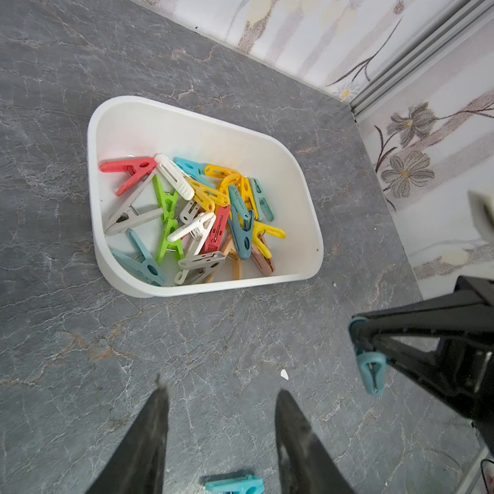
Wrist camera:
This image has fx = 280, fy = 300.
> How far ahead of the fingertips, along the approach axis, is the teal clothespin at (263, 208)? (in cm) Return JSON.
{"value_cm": 28.6}
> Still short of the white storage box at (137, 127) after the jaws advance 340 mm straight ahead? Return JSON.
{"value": false}
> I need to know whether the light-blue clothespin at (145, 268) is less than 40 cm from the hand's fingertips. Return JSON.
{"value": true}
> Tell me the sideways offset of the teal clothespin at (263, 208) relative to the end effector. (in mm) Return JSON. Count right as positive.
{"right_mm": 60}
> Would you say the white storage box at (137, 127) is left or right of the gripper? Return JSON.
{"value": "left"}
